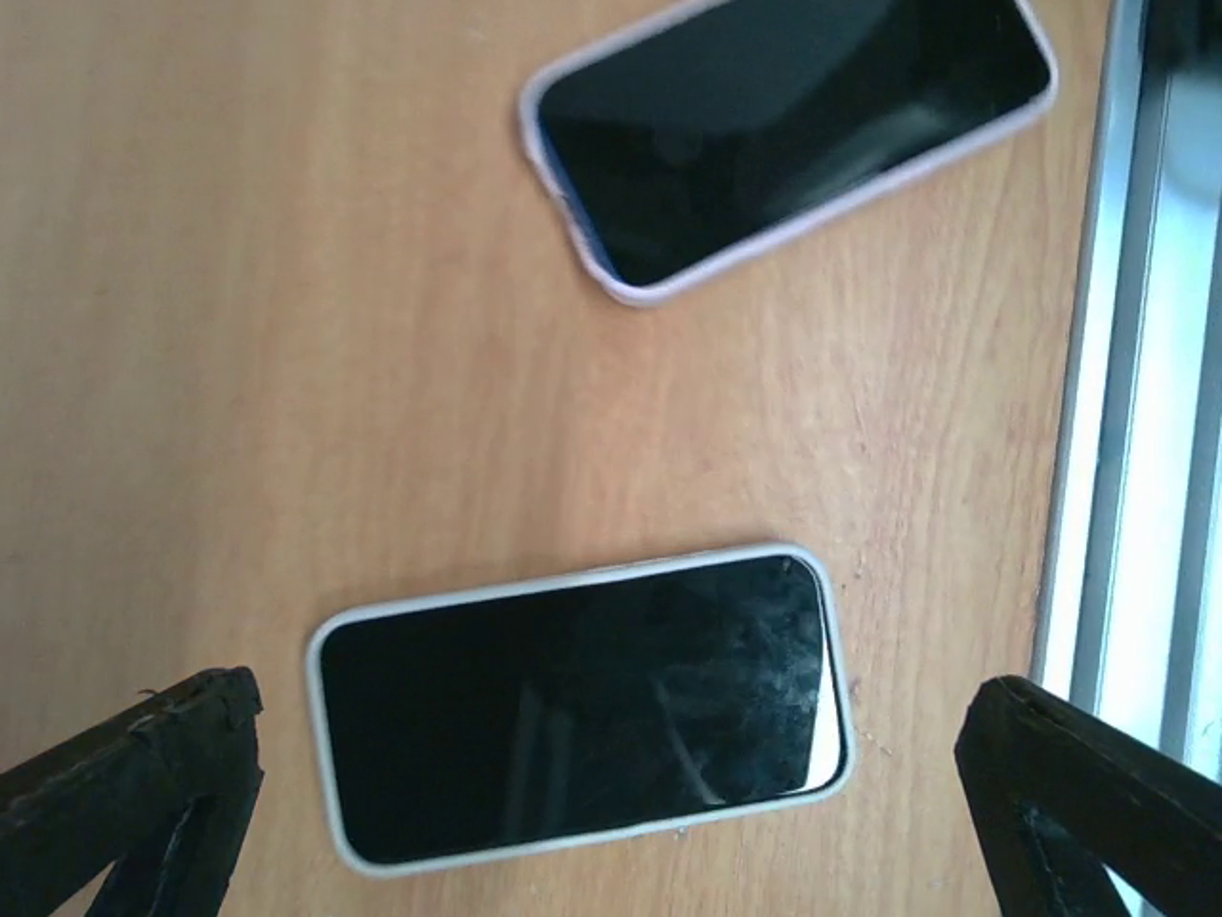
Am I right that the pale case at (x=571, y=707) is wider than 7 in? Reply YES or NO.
NO.
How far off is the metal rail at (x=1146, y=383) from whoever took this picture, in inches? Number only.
9.1
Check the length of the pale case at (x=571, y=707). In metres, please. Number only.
0.153
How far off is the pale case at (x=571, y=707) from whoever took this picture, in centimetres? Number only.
21.7
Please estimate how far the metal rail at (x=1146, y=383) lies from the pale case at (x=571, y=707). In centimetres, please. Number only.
20.2
